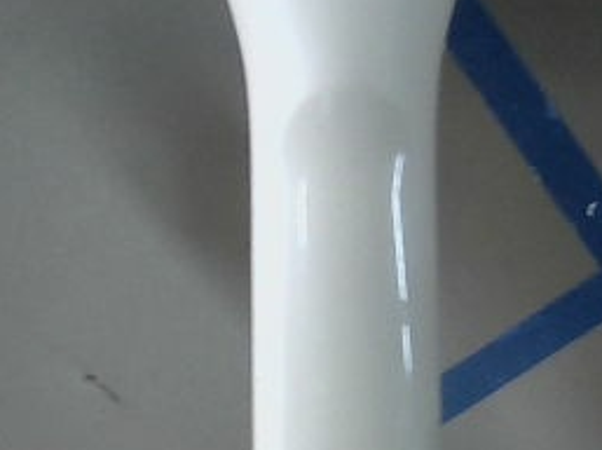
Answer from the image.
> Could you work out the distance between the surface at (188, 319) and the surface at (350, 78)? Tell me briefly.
10.6 centimetres or so.
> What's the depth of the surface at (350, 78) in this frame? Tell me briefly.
Somewhere near 12.4 centimetres.
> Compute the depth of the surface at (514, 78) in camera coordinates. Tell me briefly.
About 20.6 centimetres.
